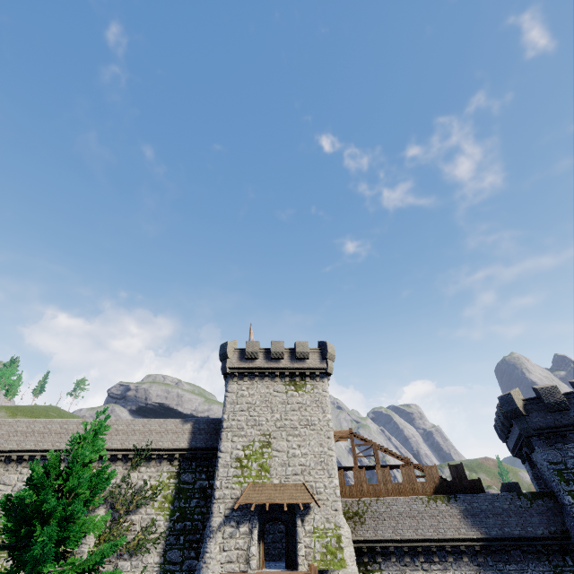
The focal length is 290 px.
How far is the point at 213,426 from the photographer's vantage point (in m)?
27.3

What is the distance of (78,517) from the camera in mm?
7734

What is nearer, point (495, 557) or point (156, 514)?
point (495, 557)

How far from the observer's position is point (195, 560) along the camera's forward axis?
21.7 m

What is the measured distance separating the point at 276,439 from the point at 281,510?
492cm

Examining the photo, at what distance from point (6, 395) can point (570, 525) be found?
97.0 metres

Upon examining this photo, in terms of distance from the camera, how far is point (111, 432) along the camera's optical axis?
26594mm

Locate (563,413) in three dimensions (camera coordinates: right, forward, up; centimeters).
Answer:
(2121, 2200, -973)

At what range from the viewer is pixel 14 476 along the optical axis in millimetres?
24531

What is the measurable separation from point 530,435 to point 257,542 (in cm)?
2224

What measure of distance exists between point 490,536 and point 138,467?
2826 cm

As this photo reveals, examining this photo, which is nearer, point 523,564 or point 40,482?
point 40,482

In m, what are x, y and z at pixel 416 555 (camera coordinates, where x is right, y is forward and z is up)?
(9.63, 21.33, -19.96)

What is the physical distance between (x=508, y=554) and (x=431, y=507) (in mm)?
5157

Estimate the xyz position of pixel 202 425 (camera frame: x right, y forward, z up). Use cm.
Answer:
(-807, 2734, -1320)

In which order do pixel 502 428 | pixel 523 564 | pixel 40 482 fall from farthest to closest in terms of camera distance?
pixel 502 428 > pixel 523 564 > pixel 40 482

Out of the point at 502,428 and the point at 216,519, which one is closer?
the point at 216,519

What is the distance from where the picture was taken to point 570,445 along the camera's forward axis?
21219 mm

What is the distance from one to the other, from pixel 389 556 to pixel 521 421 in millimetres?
14595

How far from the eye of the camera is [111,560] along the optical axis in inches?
847

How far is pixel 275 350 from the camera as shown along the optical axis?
28.9m

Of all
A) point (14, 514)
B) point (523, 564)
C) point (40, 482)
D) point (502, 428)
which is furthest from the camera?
point (502, 428)

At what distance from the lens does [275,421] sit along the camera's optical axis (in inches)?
1007
